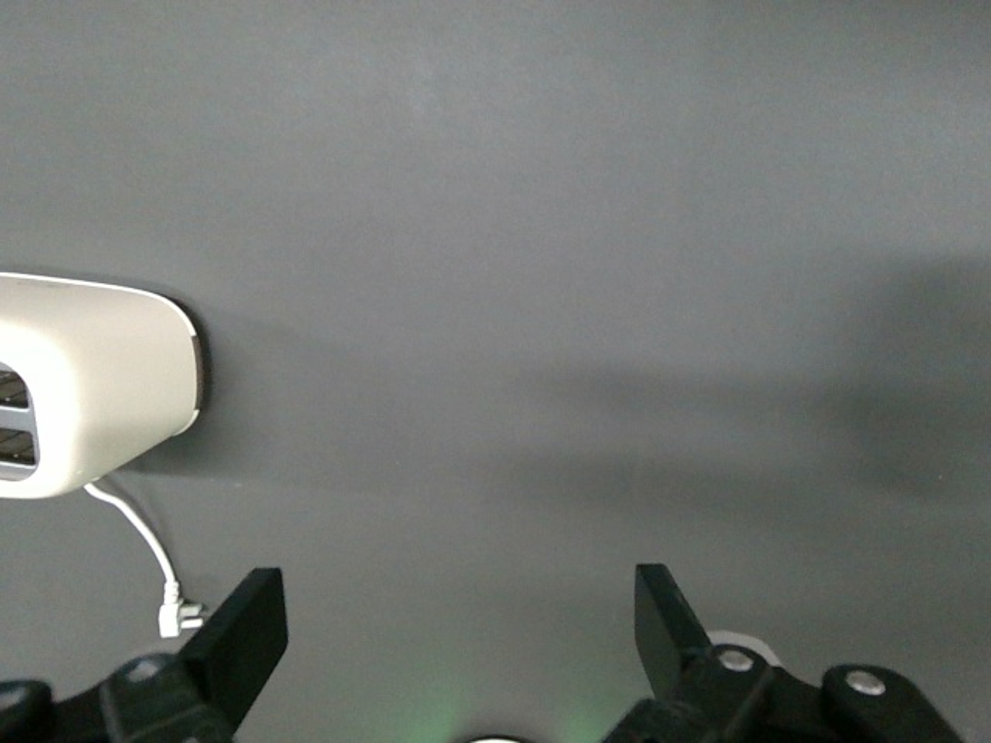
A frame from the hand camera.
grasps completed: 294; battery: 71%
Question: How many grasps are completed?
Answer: 294 grasps have been completed.

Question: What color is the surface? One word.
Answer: Gray

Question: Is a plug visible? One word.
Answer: Yes

Question: Measure the gap from the fingertips to the white appliance at (x=95, y=397). Answer in cm.
Answer: 37.7 centimetres

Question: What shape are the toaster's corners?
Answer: The toaster's corners are rounded.

